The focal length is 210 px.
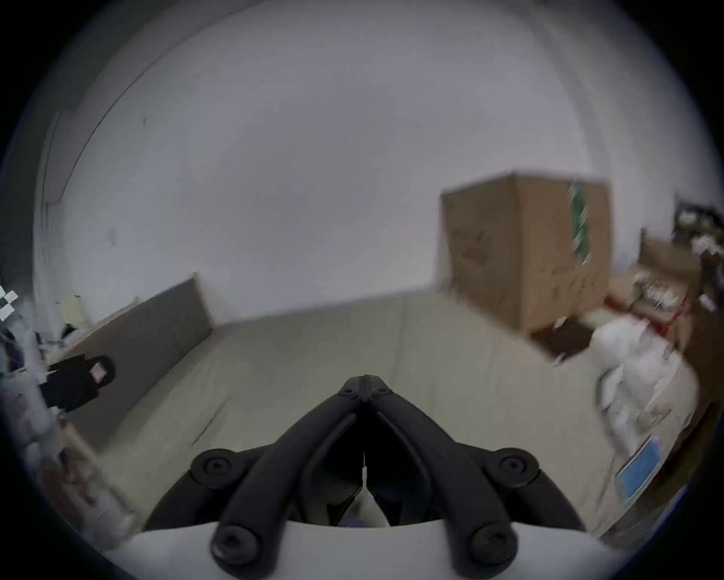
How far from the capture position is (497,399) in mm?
363

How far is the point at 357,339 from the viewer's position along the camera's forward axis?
0.753 metres

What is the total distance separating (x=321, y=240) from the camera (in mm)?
1050

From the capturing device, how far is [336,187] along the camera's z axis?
0.967m

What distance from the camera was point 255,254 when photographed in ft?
3.511

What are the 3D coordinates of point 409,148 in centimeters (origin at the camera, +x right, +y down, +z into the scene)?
(23.7, -70.2, 89.5)

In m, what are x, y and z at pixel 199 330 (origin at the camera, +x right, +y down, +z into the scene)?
(-0.974, 0.244, 1.035)

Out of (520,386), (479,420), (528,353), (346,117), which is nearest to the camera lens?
(479,420)

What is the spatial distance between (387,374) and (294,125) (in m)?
1.189

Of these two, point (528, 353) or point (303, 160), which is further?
point (303, 160)

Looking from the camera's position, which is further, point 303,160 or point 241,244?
point 241,244

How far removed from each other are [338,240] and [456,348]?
746 mm

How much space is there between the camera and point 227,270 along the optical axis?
3.603 ft

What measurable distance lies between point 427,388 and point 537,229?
50.5cm

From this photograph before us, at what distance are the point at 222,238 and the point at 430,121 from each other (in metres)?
1.296

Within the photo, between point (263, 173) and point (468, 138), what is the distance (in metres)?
1.086

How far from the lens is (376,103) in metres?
0.819

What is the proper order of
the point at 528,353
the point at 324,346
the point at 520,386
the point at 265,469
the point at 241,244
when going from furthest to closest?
the point at 241,244 > the point at 324,346 > the point at 528,353 > the point at 520,386 > the point at 265,469

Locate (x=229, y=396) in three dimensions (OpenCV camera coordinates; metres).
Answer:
(-0.417, 0.336, 0.541)

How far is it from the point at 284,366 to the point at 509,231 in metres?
0.815

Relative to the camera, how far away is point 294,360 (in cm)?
69.1

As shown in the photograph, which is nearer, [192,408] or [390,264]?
[192,408]

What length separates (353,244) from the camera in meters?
1.056
